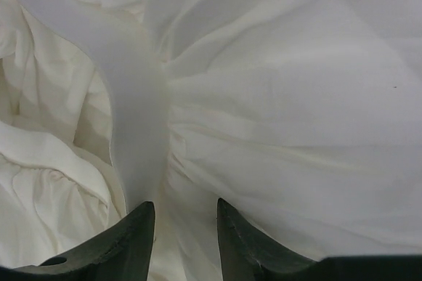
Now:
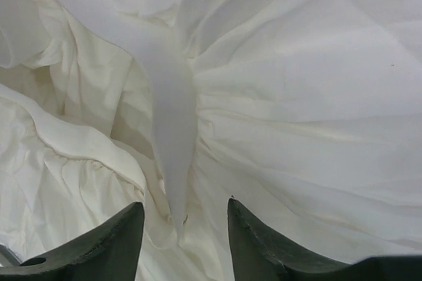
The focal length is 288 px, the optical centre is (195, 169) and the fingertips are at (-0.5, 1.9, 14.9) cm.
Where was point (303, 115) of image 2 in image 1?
[290, 138]
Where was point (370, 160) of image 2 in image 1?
[363, 193]
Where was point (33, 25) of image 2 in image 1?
out of view
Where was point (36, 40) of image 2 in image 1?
out of view
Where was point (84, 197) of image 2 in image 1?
[39, 212]
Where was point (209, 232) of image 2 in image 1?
[179, 258]
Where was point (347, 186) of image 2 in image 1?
[336, 220]
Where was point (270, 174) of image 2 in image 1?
[249, 203]
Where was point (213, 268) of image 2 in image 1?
out of view
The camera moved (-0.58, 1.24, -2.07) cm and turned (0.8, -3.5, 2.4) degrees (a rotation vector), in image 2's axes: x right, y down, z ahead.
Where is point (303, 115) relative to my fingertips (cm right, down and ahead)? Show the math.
Same point in image 1: (290, 138)
Lens distortion: small
Corrected for the turn = (290, 138) rotated by (-0.8, 3.5, -2.4) degrees = (308, 137)
Parallax in y = 137 - 115 = 22 px
Pixels from centre = 137 - 169 = -32 px
Depth = (focal length · move down - pixels from centre · move ahead) / parallax = (288 · 1.24 - (-32) · (-2.07)) / 22 = (357.12 - 66.24) / 22 = 290.88 / 22 = 13.2 cm
Right of the camera = (x - centre x) · depth / focal length = (303 - 195) · 13.2 / 288 = 4.9 cm
Down from the camera = (y - centre y) · depth / focal length = (115 - 169) · 13.2 / 288 = -2.5 cm
From the fingertips = (right, down, depth) - fingertips = (4.9, -2.5, 13.2) - (-0.5, 1.9, 14.9) = (5.4, -4.4, -1.7) cm
Between the fingers? no
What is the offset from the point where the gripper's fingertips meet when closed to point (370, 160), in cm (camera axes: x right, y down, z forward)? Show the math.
Same point in image 1: (363, 193)
Lens distortion: small
Corrected for the turn = (363, 193) rotated by (-0.8, 3.5, -2.4) degrees = (389, 190)
Parallax in y = 190 - 160 = 30 px
Pixels from centre = 190 - 169 = 21 px
Depth = (focal length · move down - pixels from centre · move ahead) / parallax = (288 · 1.24 - 21 · (-2.07)) / 30 = (357.12 - (-43.47)) / 30 = 400.59 / 30 = 13.4 cm
Right of the camera = (x - centre x) · depth / focal length = (370 - 195) · 13.4 / 288 = 8.1 cm
Down from the camera = (y - centre y) · depth / focal length = (160 - 169) · 13.4 / 288 = -0.4 cm
From the fingertips = (right, down, depth) - fingertips = (8.1, -0.4, 13.4) - (-0.5, 1.9, 14.9) = (8.6, -2.3, -1.5) cm
Between the fingers? no
